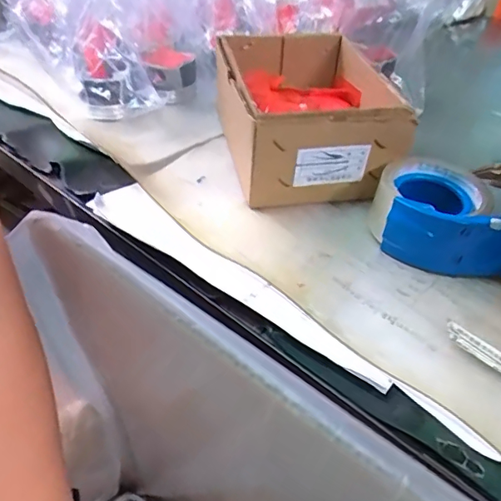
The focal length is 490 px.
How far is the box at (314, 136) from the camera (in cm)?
51.2
